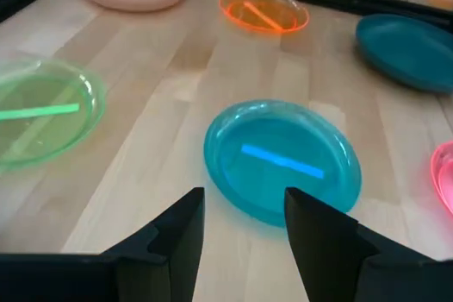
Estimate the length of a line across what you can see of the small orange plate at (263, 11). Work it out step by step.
True span ≈ 15.5 cm
Opposite edges: (223, 12), (307, 12)
Span in pixels = 307 - 223 = 84 px
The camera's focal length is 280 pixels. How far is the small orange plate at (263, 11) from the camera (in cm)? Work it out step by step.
Distance = focal length × true span / span in pixels = 280 × 15.5 / 84 = 51.7 cm
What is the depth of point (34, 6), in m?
0.42
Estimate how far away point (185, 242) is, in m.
0.07
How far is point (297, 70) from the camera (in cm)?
40.3
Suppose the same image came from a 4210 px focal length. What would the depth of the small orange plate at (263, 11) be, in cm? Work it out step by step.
Distance = focal length × true span / span in pixels = 4210 × 15.5 / 84 = 776.8 cm
